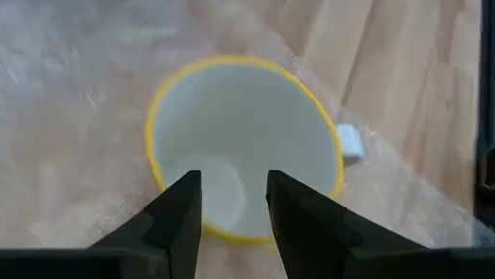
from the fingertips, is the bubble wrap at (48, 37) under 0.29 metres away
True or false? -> True
